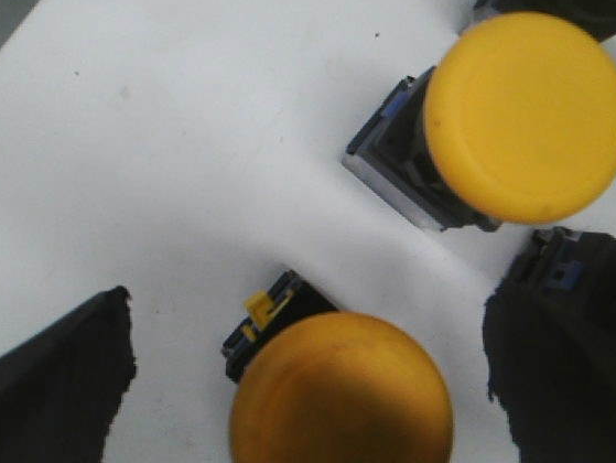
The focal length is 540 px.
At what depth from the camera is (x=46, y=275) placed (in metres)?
0.16

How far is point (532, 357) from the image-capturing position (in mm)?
95

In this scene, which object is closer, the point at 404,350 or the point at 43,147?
the point at 404,350

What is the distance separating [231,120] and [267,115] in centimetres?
1.1

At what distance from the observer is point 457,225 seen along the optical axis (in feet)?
0.47

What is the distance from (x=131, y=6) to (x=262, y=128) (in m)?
0.05

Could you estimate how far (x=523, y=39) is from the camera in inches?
3.77

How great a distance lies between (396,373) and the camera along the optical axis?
93mm

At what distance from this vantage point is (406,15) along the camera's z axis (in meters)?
0.17

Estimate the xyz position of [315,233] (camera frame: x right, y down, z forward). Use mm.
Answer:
(2, 0, 167)

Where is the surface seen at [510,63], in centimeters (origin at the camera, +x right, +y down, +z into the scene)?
(3.6, -3.0, 9.5)

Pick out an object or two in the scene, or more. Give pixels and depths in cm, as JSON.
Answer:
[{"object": "yellow button", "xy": [341, 409], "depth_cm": 9.2}]

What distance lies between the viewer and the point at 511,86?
95 millimetres

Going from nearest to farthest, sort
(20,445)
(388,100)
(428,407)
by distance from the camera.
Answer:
(20,445) < (428,407) < (388,100)

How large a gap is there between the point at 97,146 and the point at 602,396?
14.1 centimetres

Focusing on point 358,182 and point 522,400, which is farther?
point 358,182

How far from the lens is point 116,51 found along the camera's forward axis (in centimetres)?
16.0

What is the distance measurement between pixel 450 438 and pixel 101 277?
0.11 meters
